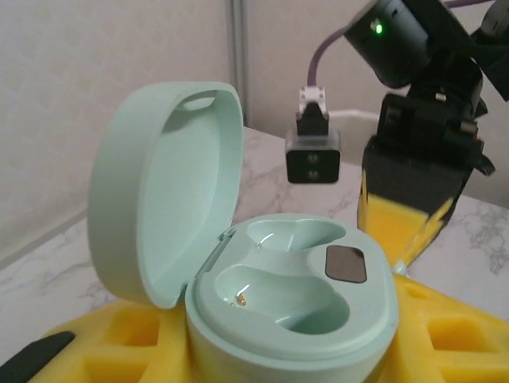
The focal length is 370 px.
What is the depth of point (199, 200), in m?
0.092
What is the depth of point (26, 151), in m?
0.514
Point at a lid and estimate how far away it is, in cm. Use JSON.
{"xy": [167, 169], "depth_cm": 7.4}
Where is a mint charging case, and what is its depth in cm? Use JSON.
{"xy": [288, 295], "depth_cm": 7.1}
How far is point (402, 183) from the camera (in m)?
0.212
